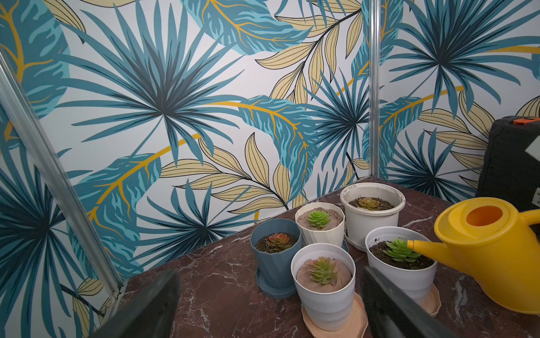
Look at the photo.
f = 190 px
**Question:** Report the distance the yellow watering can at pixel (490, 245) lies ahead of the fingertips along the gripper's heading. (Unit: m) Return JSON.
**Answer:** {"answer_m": 0.116}

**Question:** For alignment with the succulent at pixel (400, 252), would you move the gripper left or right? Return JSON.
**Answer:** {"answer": "right"}

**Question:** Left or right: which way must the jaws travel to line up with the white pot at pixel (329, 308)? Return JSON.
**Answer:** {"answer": "right"}

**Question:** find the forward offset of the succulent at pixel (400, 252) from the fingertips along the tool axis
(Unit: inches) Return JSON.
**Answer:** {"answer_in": 8.5}

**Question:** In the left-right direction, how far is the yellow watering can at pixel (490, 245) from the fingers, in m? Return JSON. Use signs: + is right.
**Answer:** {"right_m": 0.291}

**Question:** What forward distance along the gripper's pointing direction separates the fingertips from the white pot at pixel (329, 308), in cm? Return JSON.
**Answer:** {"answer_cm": 13.9}

